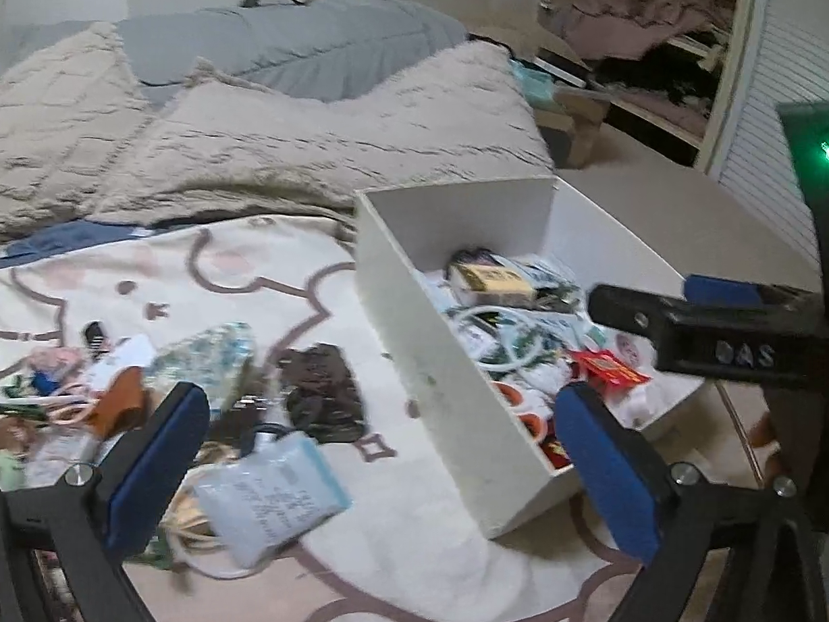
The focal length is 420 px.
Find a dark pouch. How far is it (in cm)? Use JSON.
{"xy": [321, 392], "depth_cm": 29.7}
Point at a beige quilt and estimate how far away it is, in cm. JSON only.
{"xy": [179, 142], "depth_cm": 54.8}
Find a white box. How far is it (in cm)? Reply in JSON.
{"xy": [429, 345], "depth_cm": 29.0}
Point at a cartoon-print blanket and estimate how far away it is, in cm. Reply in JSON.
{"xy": [382, 581], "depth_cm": 21.7}
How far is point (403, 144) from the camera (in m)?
0.550
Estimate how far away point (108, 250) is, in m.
0.423
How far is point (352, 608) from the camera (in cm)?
19.9
